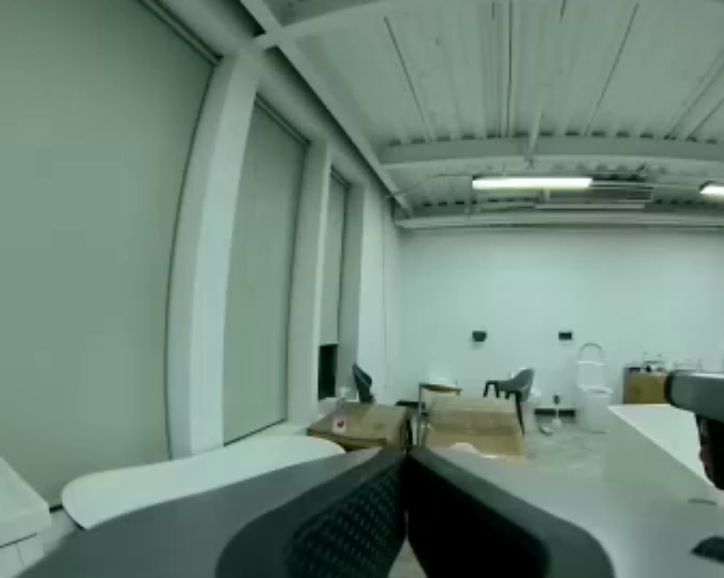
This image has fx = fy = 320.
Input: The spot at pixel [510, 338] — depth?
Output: 406.3 cm.
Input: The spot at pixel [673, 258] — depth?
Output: 330.7 cm.
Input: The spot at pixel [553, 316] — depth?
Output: 388.4 cm.
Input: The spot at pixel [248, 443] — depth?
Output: 158.2 cm.
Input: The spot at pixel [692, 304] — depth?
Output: 313.1 cm.
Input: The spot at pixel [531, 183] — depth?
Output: 293.3 cm.
